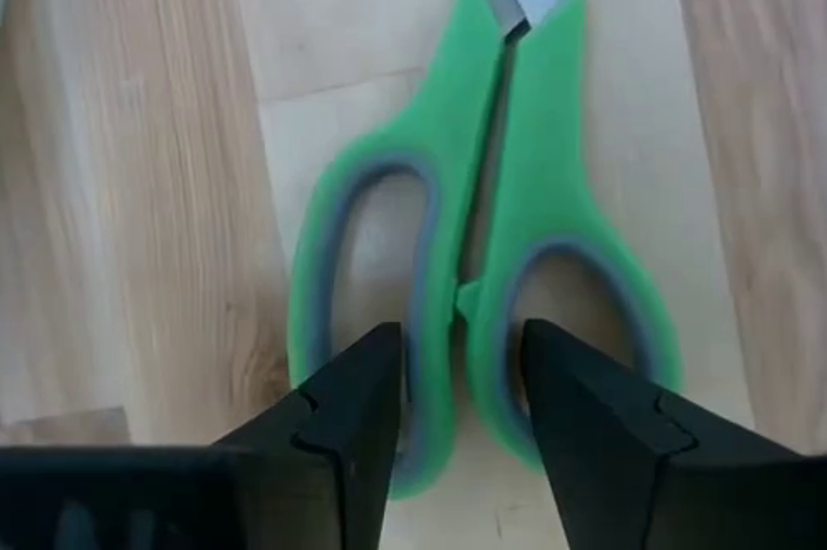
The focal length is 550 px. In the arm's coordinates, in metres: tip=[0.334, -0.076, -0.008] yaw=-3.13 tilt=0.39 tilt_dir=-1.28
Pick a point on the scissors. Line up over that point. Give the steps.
Scissors: pixel (532, 181)
Where the gripper would land: (466, 347)
Offset right in the picture ≈ 0.012 m
Offset up in the picture ≈ 0.033 m
Picture right, in the arm's axes = (cos(yaw), sin(yaw)) = (cos(-3.13), sin(-3.13)) = (-1.000, -0.012)
Picture up, in the arm's axes = (-sin(yaw), cos(yaw)) = (0.012, -1.000)
Move = offset right · picture right + offset up · picture up = 0.012 · (-1.000, -0.012) + 0.033 · (0.012, -1.000) = (-0.012, -0.033) m
New position = tip + move = (0.334, -0.076) + (-0.012, -0.033) = (0.322, -0.109) m
Distance to move = √((-0.012)² + (-0.033)²) = 0.035 m
Lined up before moving (within 0.02 m)? 0.035 ≥ 0.02, so no
